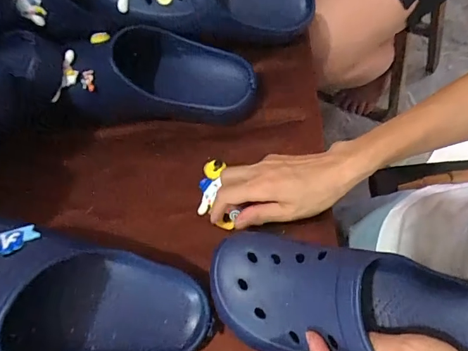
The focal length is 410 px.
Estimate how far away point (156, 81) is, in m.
0.45
